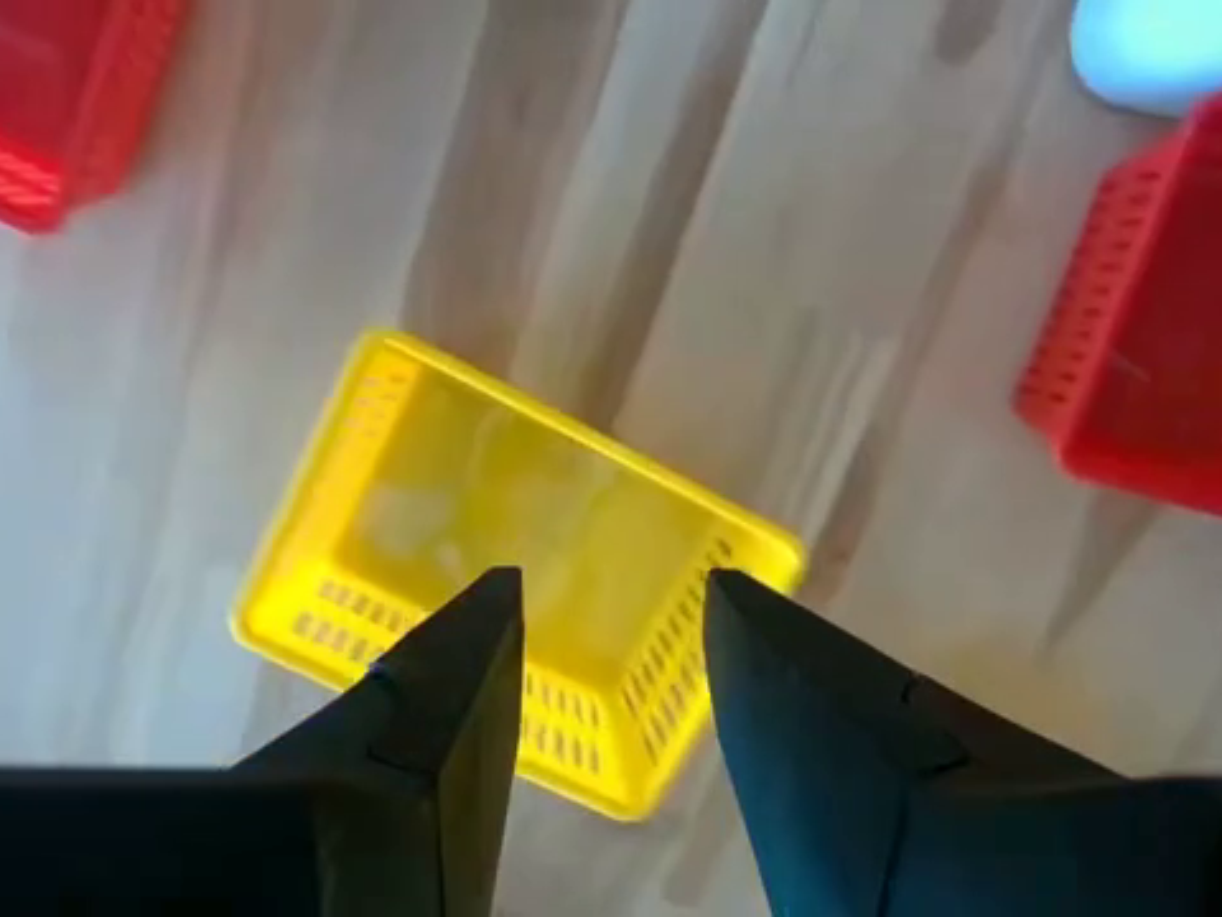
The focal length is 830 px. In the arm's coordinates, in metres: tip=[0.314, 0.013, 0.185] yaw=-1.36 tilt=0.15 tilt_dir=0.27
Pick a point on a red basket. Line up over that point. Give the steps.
Red basket: pixel (1190, 390)
Where the gripper would land: (591, 428)
Error right in the picture ~ 0.221 m
Error up in the picture ~ 0.007 m
Picture right, in the arm's axes = (cos(yaw), sin(yaw)) = (cos(-1.36), sin(-1.36)) = (0.209, -0.978)
Picture up, in the arm's axes = (-sin(yaw), cos(yaw)) = (0.978, 0.209)
Move = error right * picture right + error up * picture up = 0.221 * (0.209, -0.978) + 0.007 * (0.978, 0.209) = (0.053, -0.215) m
New position = tip + move = (0.314, 0.013) + (0.053, -0.215) = (0.367, -0.202) m
Distance to move = sqrt(0.053**2 + (-0.215)**2) = 0.221 m
Lined up before the move (within 0.02 m)? 0.221 >= 0.02, so no
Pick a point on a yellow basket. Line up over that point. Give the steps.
Yellow basket: pixel (459, 482)
Where the gripper would land: (591, 428)
Error right in the picture ~ -0.048 m
Error up in the picture ~ -0.027 m
Picture right, in the arm's axes = (cos(yaw), sin(yaw)) = (cos(-1.36), sin(-1.36)) = (0.209, -0.978)
Picture up, in the arm's axes = (-sin(yaw), cos(yaw)) = (0.978, 0.209)
Move = error right * picture right + error up * picture up = -0.048 * (0.209, -0.978) + (-0.027) * (0.978, 0.209) = (-0.036, 0.041) m
New position = tip + move = (0.314, 0.013) + (-0.036, 0.041) = (0.278, 0.054) m
Distance to move = sqrt((-0.036)**2 + 0.041**2) = 0.055 m
Lined up before the move (within 0.02 m)? 0.055 >= 0.02, so no
